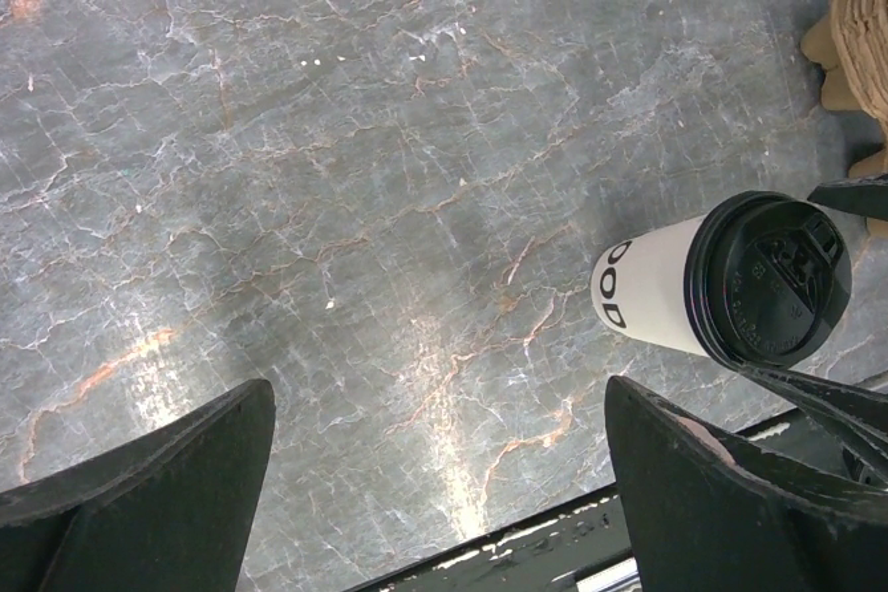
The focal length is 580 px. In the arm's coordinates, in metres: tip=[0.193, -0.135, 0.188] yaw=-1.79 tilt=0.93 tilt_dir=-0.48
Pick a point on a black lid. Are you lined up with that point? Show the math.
Black lid: pixel (769, 282)
Going straight down, the gripper lands at: (336, 356)
Error right in the image: about 0.182 m
Error up in the image: about 0.035 m
Image right, in the arm's axes = (cos(yaw), sin(yaw)) = (cos(-1.79), sin(-1.79)) = (-0.217, -0.976)
Image up, in the arm's axes = (-sin(yaw), cos(yaw)) = (0.976, -0.217)
Move = error right * image right + error up * image up = 0.182 * (-0.217, -0.976) + 0.035 * (0.976, -0.217) = (-0.005, -0.185) m
New position = tip + move = (0.193, -0.135) + (-0.005, -0.185) = (0.188, -0.320) m
Length of the move = sqrt((-0.005)^2 + (-0.185)^2) = 0.185 m
Lined up (within 0.02 m)? 0.185 >= 0.02, so no
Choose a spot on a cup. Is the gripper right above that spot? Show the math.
Cup: pixel (722, 288)
Going straight down, the gripper lands at: (336, 356)
Error right in the image: about 0.156 m
Error up in the image: about 0.032 m
Image right, in the arm's axes = (cos(yaw), sin(yaw)) = (cos(-1.79), sin(-1.79)) = (-0.217, -0.976)
Image up, in the arm's axes = (-sin(yaw), cos(yaw)) = (0.976, -0.217)
Move = error right * image right + error up * image up = 0.156 * (-0.217, -0.976) + 0.032 * (0.976, -0.217) = (-0.003, -0.159) m
New position = tip + move = (0.193, -0.135) + (-0.003, -0.159) = (0.190, -0.294) m
Length of the move = sqrt((-0.003)^2 + (-0.159)^2) = 0.159 m
Lined up (within 0.02 m)? 0.159 >= 0.02, so no
